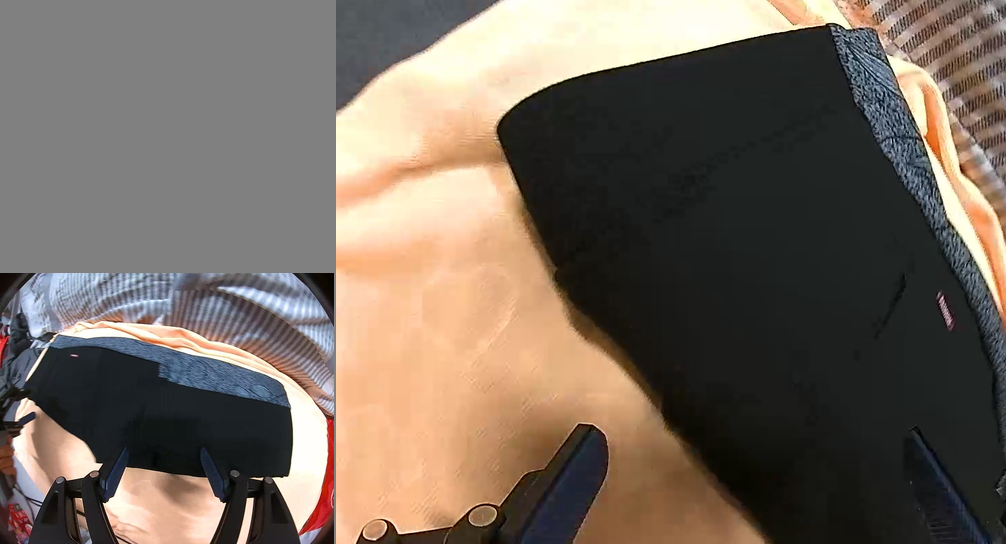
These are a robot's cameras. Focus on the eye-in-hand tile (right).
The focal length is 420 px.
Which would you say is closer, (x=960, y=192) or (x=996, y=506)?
(x=996, y=506)

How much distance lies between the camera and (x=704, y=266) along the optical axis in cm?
13.7

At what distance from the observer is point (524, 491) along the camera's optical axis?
0.261 ft

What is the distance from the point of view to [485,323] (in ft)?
0.402

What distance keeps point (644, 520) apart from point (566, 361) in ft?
0.195

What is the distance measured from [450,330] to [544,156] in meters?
0.063

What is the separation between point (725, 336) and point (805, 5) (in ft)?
0.669

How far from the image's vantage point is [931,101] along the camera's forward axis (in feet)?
0.693

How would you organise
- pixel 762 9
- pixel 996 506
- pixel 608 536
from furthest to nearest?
1. pixel 762 9
2. pixel 608 536
3. pixel 996 506

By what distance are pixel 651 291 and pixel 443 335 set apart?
69 mm

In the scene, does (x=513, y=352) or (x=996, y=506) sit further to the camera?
(x=513, y=352)

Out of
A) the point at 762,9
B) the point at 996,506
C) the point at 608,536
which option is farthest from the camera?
the point at 762,9

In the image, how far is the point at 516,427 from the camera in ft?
0.392

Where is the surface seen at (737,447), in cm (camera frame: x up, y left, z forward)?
(-6.0, -2.1, 13.4)

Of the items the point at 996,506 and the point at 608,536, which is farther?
the point at 608,536

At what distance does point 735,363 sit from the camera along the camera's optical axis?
135 millimetres

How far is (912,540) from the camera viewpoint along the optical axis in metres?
0.132

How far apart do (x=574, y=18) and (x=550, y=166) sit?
0.251 feet

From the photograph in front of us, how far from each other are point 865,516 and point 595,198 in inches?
6.18

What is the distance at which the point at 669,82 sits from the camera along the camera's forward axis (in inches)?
5.90

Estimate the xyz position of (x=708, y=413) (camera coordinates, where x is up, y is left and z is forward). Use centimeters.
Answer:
(-4.7, -1.2, 13.4)

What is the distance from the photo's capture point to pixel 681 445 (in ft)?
0.444

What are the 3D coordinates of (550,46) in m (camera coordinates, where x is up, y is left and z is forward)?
(0.091, 0.053, 0.149)
